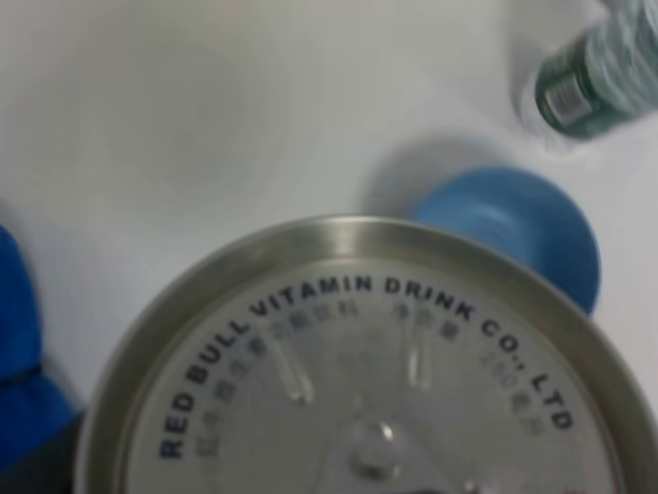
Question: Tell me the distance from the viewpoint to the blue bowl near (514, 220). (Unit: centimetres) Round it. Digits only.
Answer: 38

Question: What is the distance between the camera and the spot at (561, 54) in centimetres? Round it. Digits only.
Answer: 34

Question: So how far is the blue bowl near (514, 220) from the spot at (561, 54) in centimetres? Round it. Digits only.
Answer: 10

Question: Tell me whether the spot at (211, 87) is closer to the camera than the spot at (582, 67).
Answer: No

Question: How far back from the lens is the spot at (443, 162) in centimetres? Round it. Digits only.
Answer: 39

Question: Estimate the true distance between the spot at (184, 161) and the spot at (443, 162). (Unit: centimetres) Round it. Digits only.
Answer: 16

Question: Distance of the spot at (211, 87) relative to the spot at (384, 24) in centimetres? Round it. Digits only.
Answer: 12

